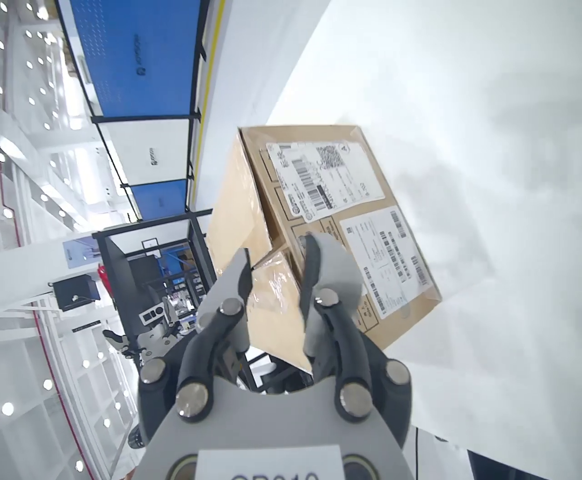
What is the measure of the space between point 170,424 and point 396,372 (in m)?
0.063

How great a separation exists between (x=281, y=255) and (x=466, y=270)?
188 mm

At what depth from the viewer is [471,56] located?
156mm

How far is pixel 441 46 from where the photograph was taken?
0.564 ft

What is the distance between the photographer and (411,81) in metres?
0.203

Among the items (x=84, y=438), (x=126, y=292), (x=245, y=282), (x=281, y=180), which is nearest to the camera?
(x=245, y=282)

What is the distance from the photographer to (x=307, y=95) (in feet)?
1.090

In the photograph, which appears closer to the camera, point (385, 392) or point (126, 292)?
point (385, 392)

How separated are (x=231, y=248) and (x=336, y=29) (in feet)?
1.031

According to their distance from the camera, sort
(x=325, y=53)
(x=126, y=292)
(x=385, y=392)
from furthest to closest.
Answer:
(x=126, y=292) → (x=325, y=53) → (x=385, y=392)

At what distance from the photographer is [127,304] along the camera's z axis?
0.779m

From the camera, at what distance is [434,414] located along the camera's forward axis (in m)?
0.283

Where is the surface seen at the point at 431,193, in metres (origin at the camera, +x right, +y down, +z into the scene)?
(0.154, -0.047, 0.218)

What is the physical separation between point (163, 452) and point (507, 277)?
0.872 feet

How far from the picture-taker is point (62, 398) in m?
3.582

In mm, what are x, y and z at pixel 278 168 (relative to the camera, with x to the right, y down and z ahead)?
(-4, -64, 198)

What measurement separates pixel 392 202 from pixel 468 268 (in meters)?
0.100

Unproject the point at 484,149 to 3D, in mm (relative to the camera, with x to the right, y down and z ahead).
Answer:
(171, -77, 170)

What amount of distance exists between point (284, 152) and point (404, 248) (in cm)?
16.4

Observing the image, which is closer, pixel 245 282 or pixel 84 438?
pixel 245 282

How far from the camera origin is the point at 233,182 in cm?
22.8

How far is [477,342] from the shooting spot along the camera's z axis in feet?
0.713
